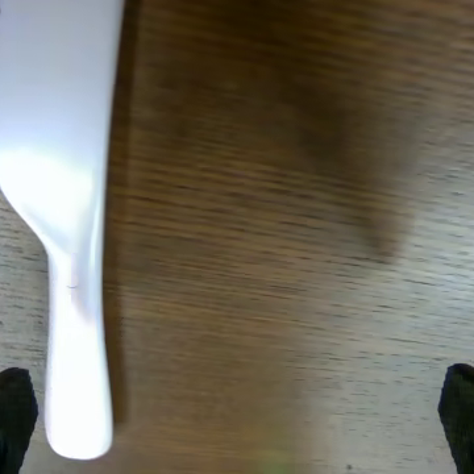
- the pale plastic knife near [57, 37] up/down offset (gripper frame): up 7.1 cm
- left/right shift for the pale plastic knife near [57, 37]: left 3.0 cm
